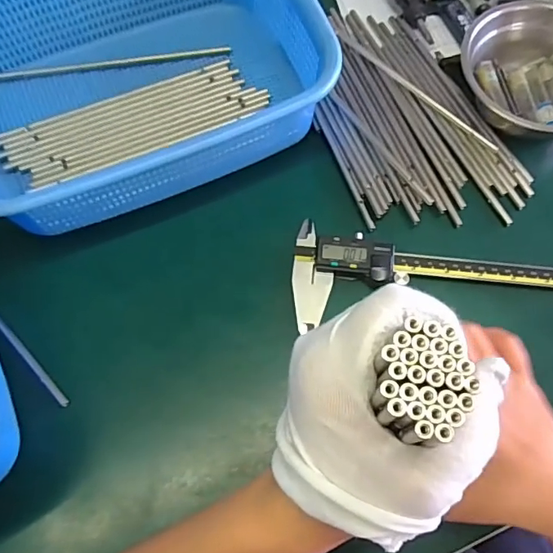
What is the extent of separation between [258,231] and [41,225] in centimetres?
15.7

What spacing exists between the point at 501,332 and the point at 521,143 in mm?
198

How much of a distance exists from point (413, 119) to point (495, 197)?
9.6 centimetres

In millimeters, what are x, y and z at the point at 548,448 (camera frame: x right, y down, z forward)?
(150, 96, 259)

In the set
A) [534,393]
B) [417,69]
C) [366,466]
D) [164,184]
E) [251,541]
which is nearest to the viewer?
[366,466]

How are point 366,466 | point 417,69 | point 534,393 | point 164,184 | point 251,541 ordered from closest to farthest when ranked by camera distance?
point 366,466, point 251,541, point 534,393, point 164,184, point 417,69

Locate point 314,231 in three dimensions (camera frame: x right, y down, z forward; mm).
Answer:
(32, -33, 393)

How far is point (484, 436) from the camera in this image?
16.8cm

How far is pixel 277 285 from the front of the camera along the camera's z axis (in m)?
0.377

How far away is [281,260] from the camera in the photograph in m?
0.385

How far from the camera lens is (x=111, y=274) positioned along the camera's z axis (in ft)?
1.355

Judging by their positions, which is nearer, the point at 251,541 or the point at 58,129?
the point at 251,541

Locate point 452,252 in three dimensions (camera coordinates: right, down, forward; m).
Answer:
(0.138, -0.017, 0.383)

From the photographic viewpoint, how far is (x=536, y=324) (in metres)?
0.353

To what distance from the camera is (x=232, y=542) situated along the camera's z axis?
0.659 feet

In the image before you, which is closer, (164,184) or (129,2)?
(164,184)

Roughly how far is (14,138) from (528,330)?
1.394 ft

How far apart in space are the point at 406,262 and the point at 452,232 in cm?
4.8

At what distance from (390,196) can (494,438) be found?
0.262 meters

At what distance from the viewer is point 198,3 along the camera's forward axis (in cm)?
47.6

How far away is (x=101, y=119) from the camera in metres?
0.440

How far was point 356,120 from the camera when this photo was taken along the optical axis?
1.409ft
